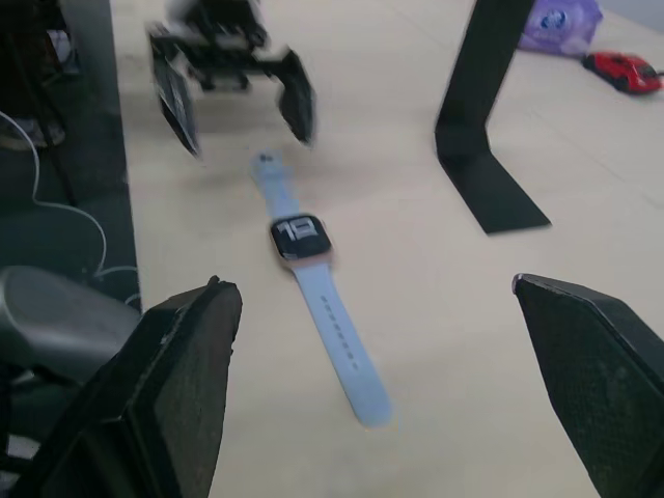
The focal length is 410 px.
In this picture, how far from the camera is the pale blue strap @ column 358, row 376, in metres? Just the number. 0.207
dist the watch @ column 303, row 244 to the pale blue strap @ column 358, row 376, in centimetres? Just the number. 8.8
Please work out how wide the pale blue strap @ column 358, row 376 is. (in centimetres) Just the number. 1.8
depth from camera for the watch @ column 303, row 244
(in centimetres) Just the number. 25.5
